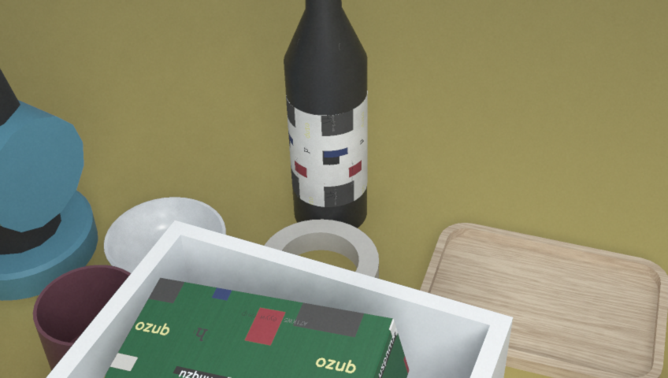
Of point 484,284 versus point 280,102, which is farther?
point 280,102

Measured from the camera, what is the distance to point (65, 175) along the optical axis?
0.833m

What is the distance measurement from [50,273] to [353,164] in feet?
0.990

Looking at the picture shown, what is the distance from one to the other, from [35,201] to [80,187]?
0.171 m

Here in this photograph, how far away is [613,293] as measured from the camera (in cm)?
84.3

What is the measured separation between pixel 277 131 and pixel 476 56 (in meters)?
0.290

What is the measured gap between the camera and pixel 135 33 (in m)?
1.226

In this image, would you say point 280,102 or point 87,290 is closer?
point 87,290

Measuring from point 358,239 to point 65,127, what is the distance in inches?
11.41

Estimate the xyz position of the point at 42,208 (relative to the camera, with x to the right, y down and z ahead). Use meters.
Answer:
(-0.264, 0.018, 0.823)

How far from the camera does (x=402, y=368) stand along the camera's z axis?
1.886 ft

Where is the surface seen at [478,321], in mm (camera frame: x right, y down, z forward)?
(96, 88, 602)

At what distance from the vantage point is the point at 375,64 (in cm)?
115.3

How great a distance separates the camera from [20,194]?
794 mm

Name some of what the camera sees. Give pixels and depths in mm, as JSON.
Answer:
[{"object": "tray", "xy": [558, 301], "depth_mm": 837}]

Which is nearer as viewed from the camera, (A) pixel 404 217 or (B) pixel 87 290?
(B) pixel 87 290

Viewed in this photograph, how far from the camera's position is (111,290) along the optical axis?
2.614 feet

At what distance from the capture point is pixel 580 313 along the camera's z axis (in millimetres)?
825
